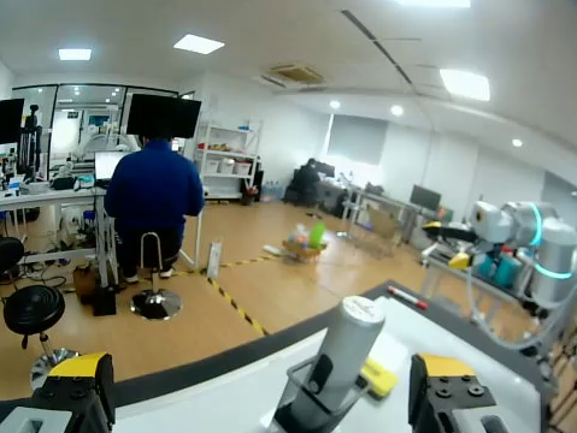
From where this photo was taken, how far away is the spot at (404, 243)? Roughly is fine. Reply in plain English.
4.9 m or so.
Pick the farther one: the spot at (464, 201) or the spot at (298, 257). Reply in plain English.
The spot at (464, 201) is further away.
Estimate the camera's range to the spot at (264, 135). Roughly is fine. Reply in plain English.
5.2 m, roughly.
